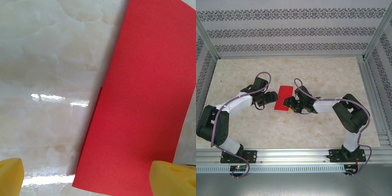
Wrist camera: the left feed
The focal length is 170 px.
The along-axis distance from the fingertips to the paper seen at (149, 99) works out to 93 millimetres.
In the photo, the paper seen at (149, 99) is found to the right of the gripper.
